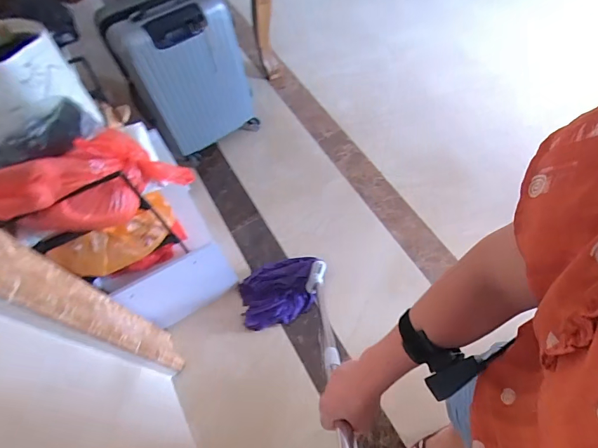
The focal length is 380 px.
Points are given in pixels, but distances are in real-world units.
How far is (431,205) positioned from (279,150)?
2.538ft

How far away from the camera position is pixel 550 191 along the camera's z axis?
0.794ft

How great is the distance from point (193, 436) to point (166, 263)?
21.84 inches

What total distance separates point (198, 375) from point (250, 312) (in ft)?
0.895

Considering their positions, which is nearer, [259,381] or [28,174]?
[28,174]

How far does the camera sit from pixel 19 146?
0.776 metres

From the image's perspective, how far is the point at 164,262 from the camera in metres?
1.169

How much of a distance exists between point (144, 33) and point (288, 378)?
49.34 inches

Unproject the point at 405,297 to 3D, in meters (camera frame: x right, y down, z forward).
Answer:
(0.398, 0.271, 1.366)

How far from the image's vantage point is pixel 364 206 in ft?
5.278

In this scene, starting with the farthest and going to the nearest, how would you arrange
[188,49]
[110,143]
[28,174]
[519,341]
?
[188,49] → [110,143] → [28,174] → [519,341]

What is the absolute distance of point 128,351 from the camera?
41.61 inches

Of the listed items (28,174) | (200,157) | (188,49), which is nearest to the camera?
(28,174)

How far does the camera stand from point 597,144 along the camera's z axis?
0.206 metres

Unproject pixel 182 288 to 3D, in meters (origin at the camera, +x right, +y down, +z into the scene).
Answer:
(-0.369, 0.206, 1.240)

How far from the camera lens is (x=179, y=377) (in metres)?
1.336

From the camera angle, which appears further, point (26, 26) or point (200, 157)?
point (200, 157)

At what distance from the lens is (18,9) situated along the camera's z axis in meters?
1.288

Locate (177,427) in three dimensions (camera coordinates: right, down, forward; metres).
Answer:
(-0.362, 0.612, 1.174)

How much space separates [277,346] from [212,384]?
25.8 centimetres

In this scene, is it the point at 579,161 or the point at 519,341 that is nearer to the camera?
the point at 579,161

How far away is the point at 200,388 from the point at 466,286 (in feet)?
3.901

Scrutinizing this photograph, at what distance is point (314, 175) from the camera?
171.2 cm
